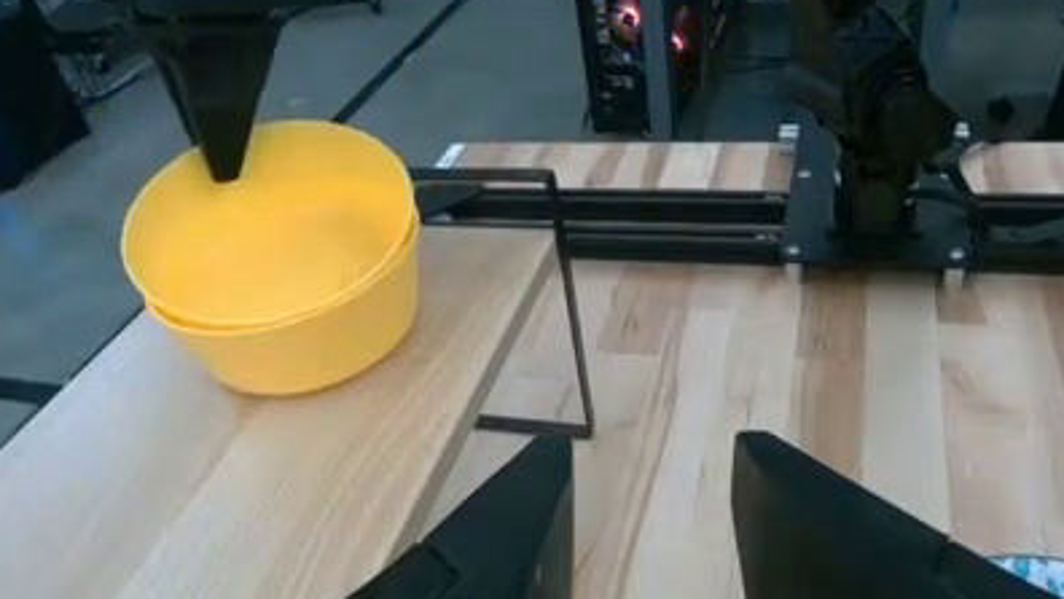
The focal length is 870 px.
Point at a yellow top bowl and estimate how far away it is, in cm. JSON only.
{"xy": [248, 251], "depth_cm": 38.3}
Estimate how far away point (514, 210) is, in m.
0.716
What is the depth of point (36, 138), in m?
3.114
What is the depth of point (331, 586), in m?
0.285
